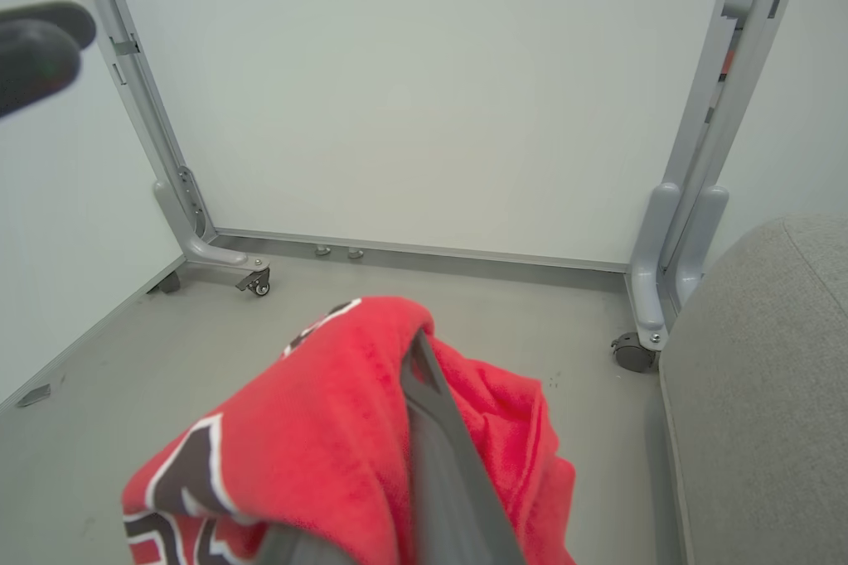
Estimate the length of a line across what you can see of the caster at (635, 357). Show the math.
True size ≈ 6.4 cm
Endpoints: (617, 339), (648, 370)
Apparent size = √((648 - 617)² + (370 - 339)²) = 44 px
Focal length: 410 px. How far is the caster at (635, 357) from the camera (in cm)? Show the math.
Depth = focal length × true size / apparent size = 410 × 6.4 / 44 = 59.6 cm
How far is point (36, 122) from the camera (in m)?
0.601
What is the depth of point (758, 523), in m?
0.262
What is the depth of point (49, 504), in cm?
57.7
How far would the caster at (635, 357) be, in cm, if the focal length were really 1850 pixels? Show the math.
Depth = focal length × true size / apparent size = 1850 × 6.4 / 44 = 269.1 cm
